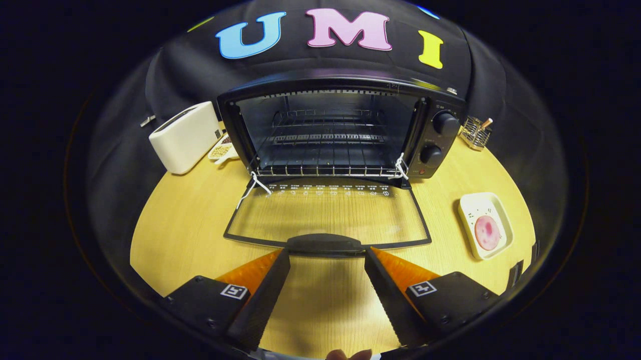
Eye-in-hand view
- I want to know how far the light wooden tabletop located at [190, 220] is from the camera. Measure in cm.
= 24.5
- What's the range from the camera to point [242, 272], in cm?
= 9.1
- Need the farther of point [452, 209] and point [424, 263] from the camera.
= point [452, 209]
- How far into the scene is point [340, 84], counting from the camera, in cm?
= 14.2
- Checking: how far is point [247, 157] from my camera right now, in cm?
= 24.7
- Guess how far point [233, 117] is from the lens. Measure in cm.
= 18.1
